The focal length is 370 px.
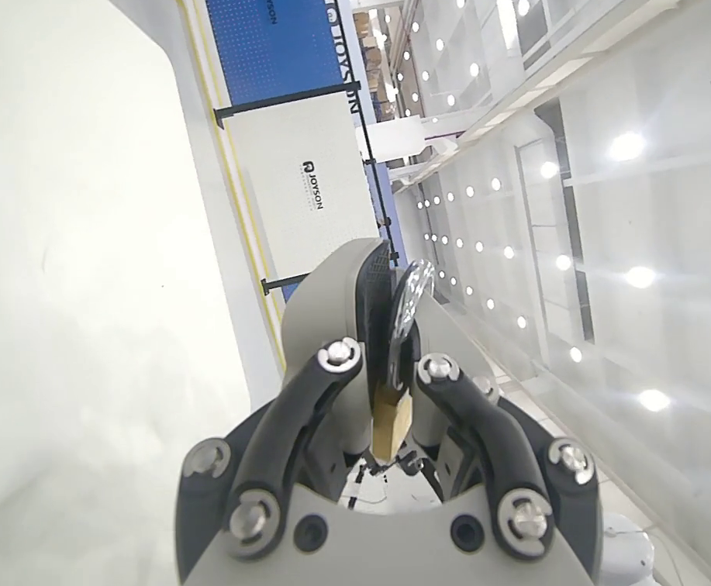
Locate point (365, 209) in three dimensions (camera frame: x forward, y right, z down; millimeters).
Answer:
(2976, 82, -671)

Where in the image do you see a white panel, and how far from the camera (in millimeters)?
(302, 176), 2946 millimeters

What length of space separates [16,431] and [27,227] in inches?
5.46

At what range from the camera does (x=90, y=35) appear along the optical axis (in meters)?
0.383

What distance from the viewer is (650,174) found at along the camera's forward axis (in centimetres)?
510.6

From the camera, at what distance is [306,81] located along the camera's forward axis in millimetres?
2828

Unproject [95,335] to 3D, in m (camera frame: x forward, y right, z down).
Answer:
(0.330, -0.218, 0.035)

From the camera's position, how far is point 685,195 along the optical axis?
183.97 inches

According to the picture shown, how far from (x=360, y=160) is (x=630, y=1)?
4613 millimetres

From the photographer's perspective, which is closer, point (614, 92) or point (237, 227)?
point (237, 227)

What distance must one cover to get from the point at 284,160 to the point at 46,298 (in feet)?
9.382

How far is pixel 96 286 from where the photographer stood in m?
0.341

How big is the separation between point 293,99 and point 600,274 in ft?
20.702

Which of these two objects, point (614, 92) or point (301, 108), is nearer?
point (301, 108)

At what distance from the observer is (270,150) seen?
291.9cm

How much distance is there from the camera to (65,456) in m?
0.278

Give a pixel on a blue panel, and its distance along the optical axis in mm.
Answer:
[257,21], 2774 mm

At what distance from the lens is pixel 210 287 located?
58.5 centimetres
